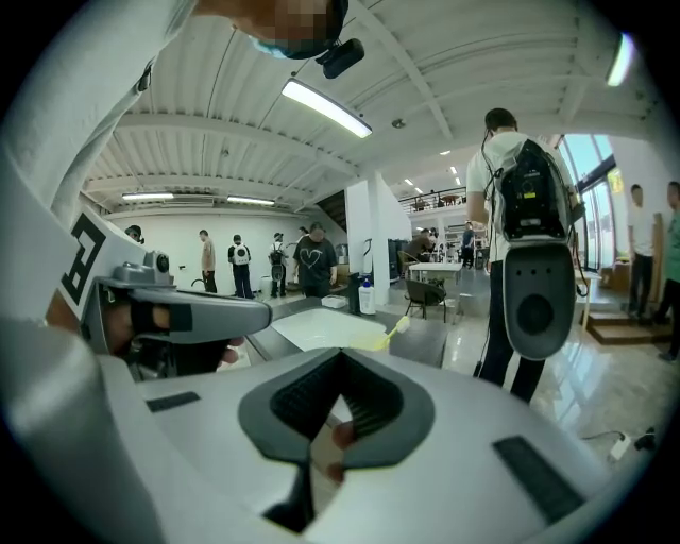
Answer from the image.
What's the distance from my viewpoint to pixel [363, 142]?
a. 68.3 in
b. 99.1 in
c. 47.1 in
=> a.
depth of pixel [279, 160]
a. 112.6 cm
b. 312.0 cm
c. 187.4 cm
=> c.
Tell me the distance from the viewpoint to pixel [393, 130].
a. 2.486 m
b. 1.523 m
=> b.
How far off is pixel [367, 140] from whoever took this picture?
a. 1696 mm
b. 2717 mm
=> a.
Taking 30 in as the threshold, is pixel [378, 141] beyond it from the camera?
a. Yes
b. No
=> a.
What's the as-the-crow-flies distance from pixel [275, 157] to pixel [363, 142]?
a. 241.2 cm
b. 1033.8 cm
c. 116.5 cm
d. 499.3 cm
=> c.
